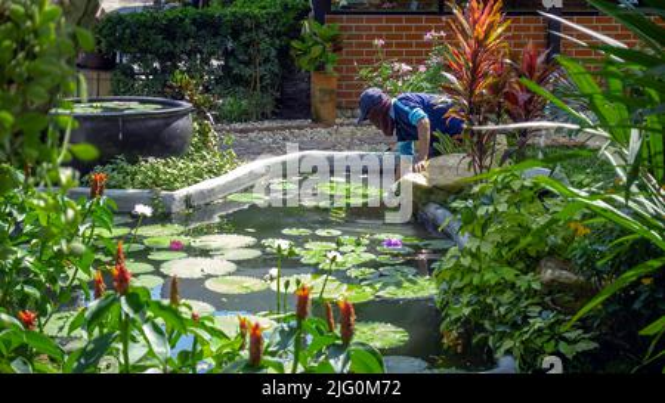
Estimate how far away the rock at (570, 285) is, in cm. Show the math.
Edge pixels: (540, 260), (587, 301)
True span ≈ 25.0 cm
Span in the image = √((587 − 540)² + (301 − 260)²) = 62 px
Focal length ≈ 1010 px
Depth = focal length × true span ÷ span in the image = 1010 × 25.0 ÷ 62 = 407.3 cm
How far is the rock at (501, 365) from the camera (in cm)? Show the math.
Edge pixels: (482, 372), (517, 372)
True span ≈ 13.6 cm
Span in the image = 517 − 482 = 35 px
Depth = focal length × true span ÷ span in the image = 1010 × 13.6 ÷ 35 = 392.5 cm
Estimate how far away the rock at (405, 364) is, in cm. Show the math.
Edge pixels: (384, 364), (427, 364)
True span ≈ 18.2 cm
Span in the image = 427 − 384 = 43 px
Depth = focal length × true span ÷ span in the image = 1010 × 18.2 ÷ 43 = 427.5 cm
